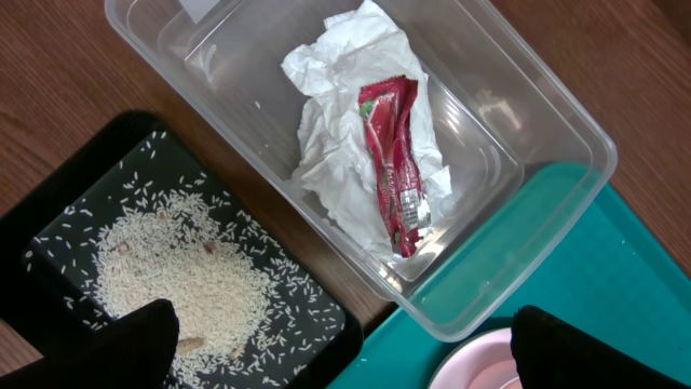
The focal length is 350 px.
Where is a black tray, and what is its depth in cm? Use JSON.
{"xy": [84, 205], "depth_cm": 29.9}
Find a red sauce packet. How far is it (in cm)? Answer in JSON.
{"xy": [387, 97], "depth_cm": 27.3}
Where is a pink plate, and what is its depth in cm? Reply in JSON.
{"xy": [478, 367], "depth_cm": 33.3}
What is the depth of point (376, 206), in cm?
27.8
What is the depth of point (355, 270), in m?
0.329
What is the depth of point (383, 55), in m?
0.285
